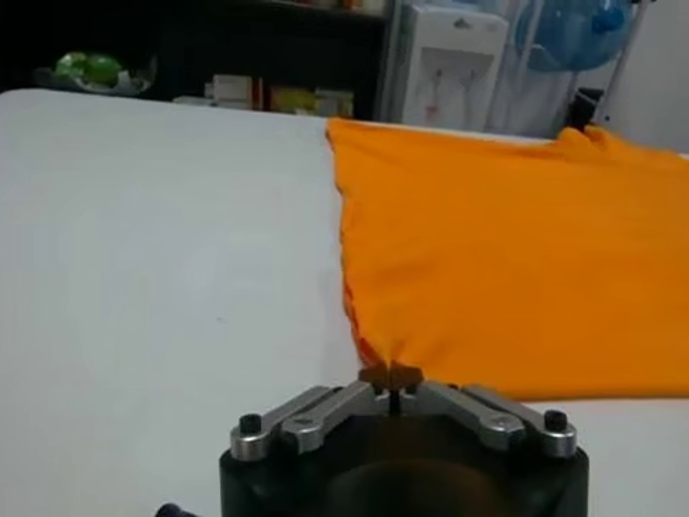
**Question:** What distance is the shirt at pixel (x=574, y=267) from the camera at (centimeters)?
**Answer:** 35.3 centimetres

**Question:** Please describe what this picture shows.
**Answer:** The picture shows a robotic gripper at the edge of an orange piece of fabric spread on a white table, with a water dispenser, a blue water bottle and a dark shelf in the background.

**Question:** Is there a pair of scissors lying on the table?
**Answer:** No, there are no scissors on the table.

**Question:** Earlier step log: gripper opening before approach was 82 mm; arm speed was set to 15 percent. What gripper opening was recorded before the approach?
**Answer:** The recorded gripper opening before the approach was 82 mm.

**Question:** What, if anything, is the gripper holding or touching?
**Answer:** The corner of the orange fabric.

